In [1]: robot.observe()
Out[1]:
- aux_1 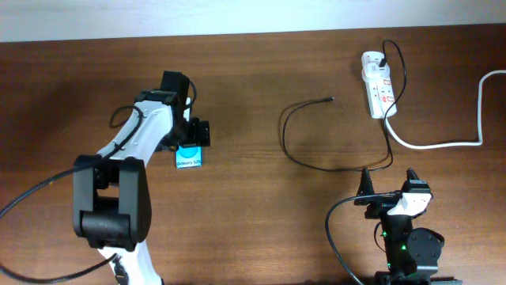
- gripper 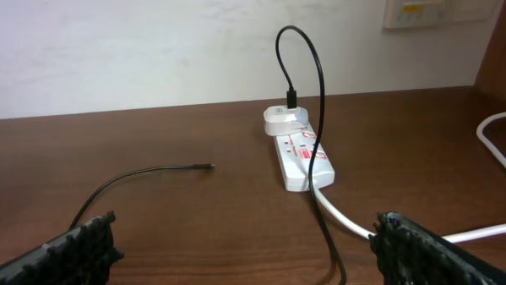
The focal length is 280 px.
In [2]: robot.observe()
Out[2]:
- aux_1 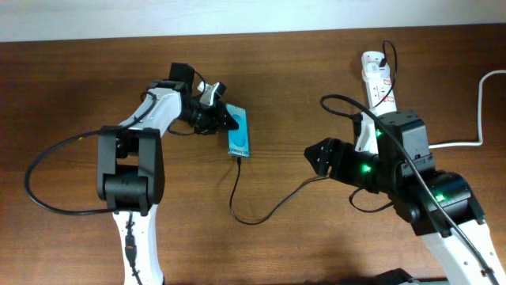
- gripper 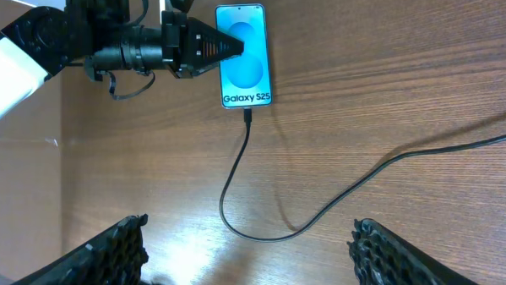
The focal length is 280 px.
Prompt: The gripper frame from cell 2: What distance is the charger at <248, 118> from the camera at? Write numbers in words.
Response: forty centimetres

